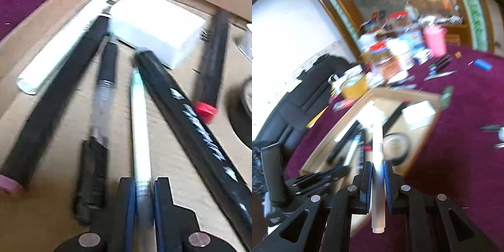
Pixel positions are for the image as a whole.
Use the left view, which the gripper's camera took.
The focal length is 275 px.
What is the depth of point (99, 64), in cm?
17.3
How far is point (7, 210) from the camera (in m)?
0.113
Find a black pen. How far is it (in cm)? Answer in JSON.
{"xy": [97, 135], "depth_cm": 14.1}
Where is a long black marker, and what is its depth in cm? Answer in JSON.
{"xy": [204, 153], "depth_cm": 13.7}
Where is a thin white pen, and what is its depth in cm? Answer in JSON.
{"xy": [142, 135], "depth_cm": 14.6}
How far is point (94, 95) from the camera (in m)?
0.160
